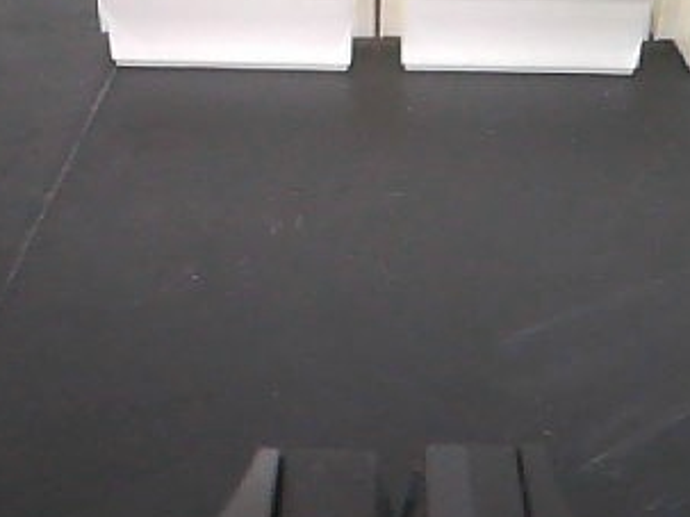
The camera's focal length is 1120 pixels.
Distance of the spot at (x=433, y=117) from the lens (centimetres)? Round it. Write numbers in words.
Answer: Fifty-seven centimetres
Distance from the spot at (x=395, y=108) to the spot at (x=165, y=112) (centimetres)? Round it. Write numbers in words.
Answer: Twelve centimetres
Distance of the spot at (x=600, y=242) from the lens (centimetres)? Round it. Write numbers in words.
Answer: Forty-six centimetres
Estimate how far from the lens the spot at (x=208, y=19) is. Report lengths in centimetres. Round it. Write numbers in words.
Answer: Sixty centimetres
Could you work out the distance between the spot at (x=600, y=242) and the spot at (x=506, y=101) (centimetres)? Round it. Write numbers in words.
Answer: Fifteen centimetres
